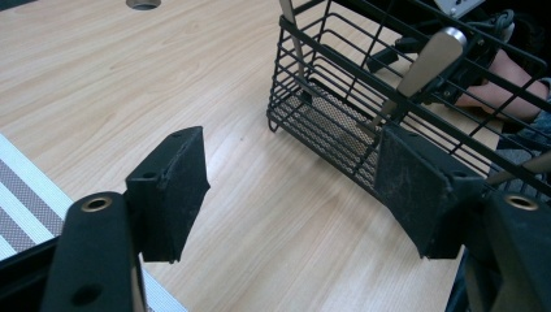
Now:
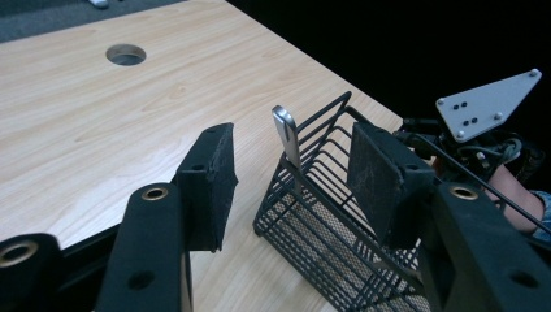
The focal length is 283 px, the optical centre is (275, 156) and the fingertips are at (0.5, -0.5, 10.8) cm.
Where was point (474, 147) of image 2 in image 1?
[467, 23]
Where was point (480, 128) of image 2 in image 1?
[471, 3]
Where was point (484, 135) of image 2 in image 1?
[475, 10]
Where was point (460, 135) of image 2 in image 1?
[452, 13]
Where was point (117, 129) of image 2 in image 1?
[144, 58]
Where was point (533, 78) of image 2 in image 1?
out of view
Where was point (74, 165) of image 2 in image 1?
[112, 86]
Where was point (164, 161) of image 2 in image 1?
[186, 80]
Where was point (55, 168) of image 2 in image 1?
[96, 88]
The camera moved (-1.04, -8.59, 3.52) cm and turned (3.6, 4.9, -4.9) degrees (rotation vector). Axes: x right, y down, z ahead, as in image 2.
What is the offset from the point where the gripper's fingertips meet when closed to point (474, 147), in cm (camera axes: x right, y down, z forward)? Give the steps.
Same point in image 1: (467, 23)
Lens distortion: small
Corrected for the turn = (467, 23) rotated by (-3.6, -4.9, 4.9) degrees = (438, 65)
Shift in y = 65 - 147 = -82 px
Pixels from centre = 65 - 156 = -91 px
Depth = (focal length * move down - pixels from centre * move ahead) / shift = (283 * (-8.59) - (-91) * 3.52) / (-82) = (-2430.97 - (-320.32)) / (-82) = -2110.65 / (-82) = 25.7 cm
Right of the camera ≈ 18.3 cm
Down from the camera ≈ -0.8 cm
From the fingertips = (right, down, depth) - fingertips = (18.3, -0.8, 25.7) - (0.5, -0.5, 10.8) = (17.8, -0.3, 14.9) cm
Would closing now pinch that exact spot? no
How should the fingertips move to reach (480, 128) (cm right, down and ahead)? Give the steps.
Same point in image 1: (471, 3)
Lens distortion: small
Corrected for the turn = (471, 3) rotated by (-3.6, -4.9, 4.9) degrees = (443, 47)
Shift in y = 47 - 128 = -81 px
Pixels from centre = 47 - 156 = -109 px
Depth = (focal length * move down - pixels from centre * move ahead) / shift = (283 * (-8.59) - (-109) * 3.52) / (-81) = (-2430.97 - (-383.68)) / (-81) = -2047.29 / (-81) = 25.3 cm
Right of the camera ≈ 18.5 cm
Down from the camera ≈ -2.6 cm
From the fingertips = (right, down, depth) - fingertips = (18.5, -2.6, 25.3) - (0.5, -0.5, 10.8) = (18.0, -2.1, 14.5) cm
Would closing now pinch that exact spot? no
